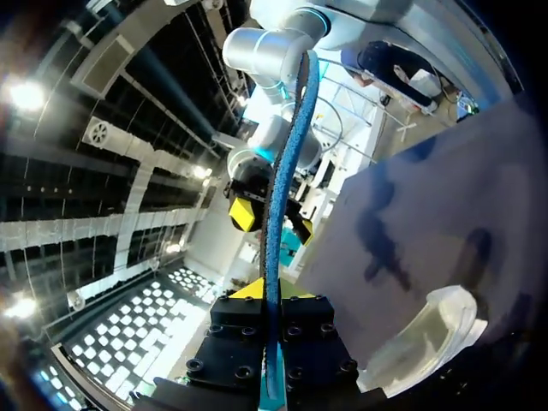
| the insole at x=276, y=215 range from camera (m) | 0.08 |
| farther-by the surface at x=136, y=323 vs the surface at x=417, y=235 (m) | 4.20 |
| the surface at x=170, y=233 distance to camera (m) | 7.34 |
